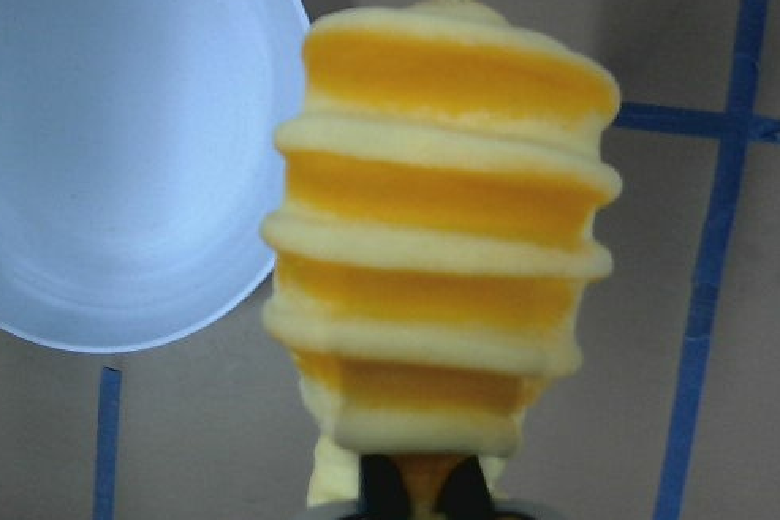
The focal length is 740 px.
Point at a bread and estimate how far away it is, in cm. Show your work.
Location: (445, 237)
Endpoints: (266, 241), (597, 241)
Size in the image = 597 - 266 = 331 px
Physical size ~ 6.0 cm
Distance = focal length * physical size / size in the image = 740 * 6.0 / 331 = 13.4 cm
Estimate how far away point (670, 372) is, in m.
0.297
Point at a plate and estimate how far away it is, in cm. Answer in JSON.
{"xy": [71, 97], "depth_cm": 31.9}
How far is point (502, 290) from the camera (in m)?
0.127
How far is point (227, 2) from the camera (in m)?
0.301
